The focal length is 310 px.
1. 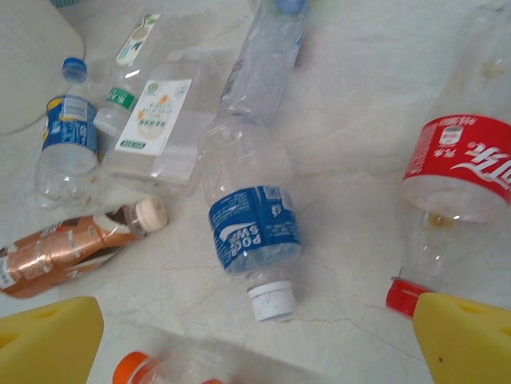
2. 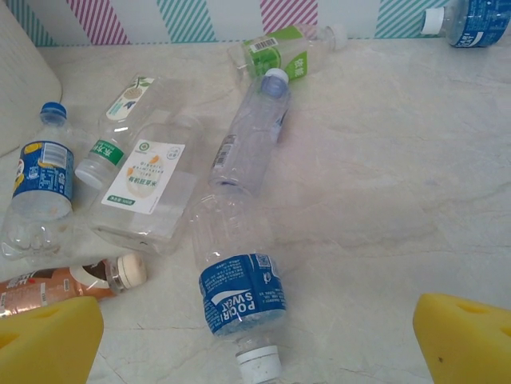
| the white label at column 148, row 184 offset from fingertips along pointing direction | 0.221 m |
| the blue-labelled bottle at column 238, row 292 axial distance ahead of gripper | 0.108 m |
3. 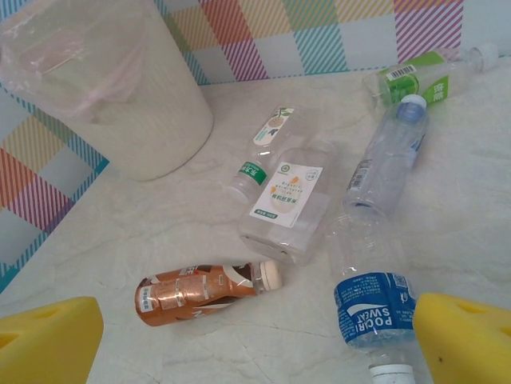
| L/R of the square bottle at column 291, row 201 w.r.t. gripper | Right |
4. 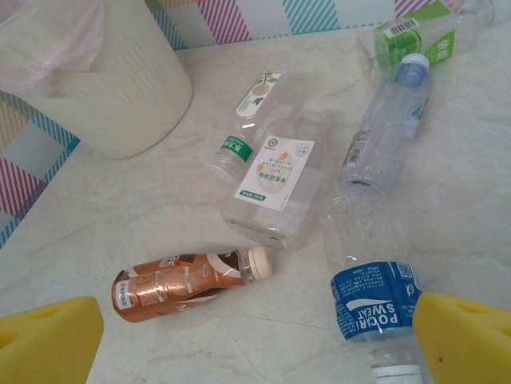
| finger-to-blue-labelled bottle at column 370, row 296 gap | 0.159 m |
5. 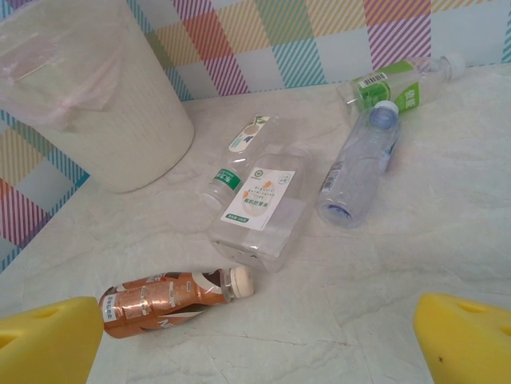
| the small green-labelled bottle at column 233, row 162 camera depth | 0.437 m |
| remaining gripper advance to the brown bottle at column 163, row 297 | 0.173 m |
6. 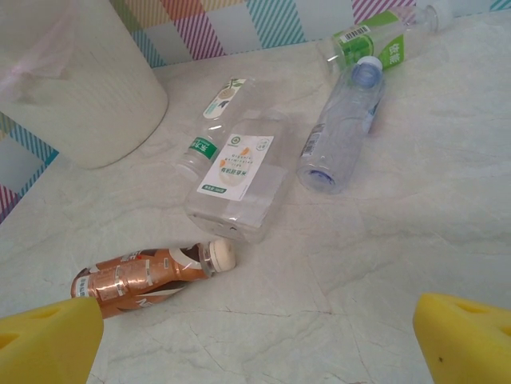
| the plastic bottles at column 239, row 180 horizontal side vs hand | Left |
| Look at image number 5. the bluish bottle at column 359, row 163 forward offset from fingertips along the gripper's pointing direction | 0.255 m |
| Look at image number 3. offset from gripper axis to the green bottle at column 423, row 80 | Right by 0.217 m, then up by 0.026 m |
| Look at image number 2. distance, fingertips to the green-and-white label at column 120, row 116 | 0.344 m |
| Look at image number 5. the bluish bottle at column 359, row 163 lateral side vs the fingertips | Right |
